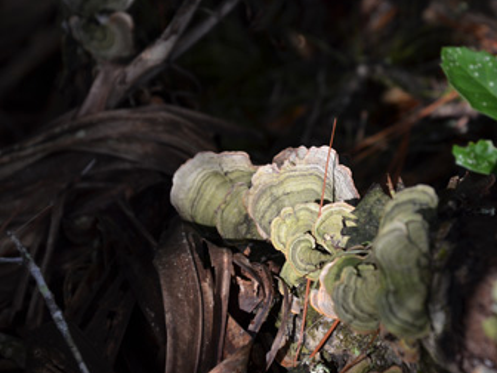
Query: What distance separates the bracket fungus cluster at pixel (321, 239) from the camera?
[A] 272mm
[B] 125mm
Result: A
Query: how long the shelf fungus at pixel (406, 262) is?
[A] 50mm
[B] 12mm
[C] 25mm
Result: A
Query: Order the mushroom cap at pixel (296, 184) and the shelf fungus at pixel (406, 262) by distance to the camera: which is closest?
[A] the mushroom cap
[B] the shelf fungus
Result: B
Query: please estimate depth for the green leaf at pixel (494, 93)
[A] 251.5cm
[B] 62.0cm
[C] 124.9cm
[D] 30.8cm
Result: D
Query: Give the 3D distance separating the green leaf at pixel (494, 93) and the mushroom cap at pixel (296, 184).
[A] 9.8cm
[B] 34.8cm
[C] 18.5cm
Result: A
